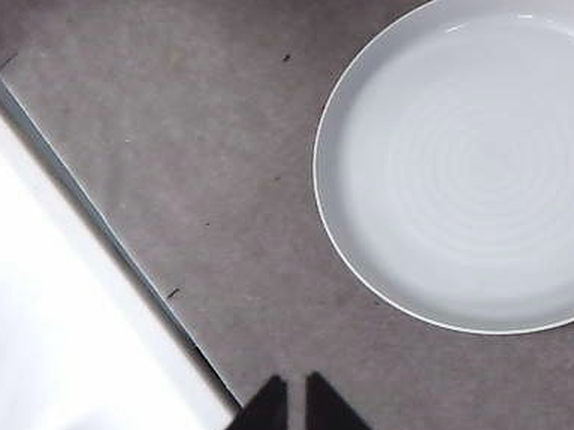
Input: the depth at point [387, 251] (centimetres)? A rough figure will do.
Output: 36
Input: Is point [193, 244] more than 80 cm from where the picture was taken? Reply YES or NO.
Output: NO
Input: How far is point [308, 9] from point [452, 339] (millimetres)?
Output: 218
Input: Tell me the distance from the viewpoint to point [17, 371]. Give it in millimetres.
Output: 414
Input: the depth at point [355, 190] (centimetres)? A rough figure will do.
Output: 37
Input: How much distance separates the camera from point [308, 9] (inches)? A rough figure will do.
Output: 16
